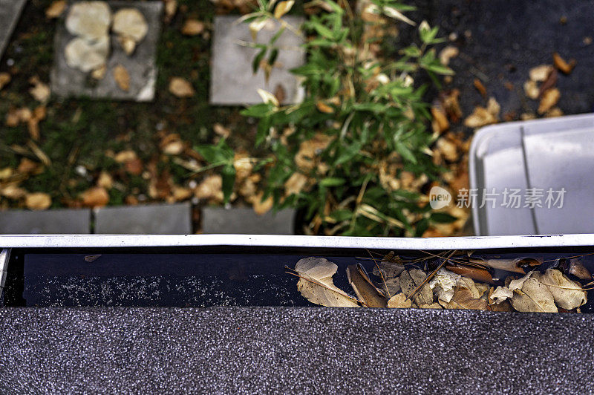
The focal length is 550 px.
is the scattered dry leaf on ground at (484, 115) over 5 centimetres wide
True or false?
true
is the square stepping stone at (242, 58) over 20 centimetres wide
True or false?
true
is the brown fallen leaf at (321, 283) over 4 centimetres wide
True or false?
true
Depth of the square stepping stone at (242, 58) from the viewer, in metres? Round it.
1.79 metres
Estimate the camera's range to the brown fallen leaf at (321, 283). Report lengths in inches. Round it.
36 inches
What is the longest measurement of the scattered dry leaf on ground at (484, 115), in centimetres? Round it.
13 centimetres
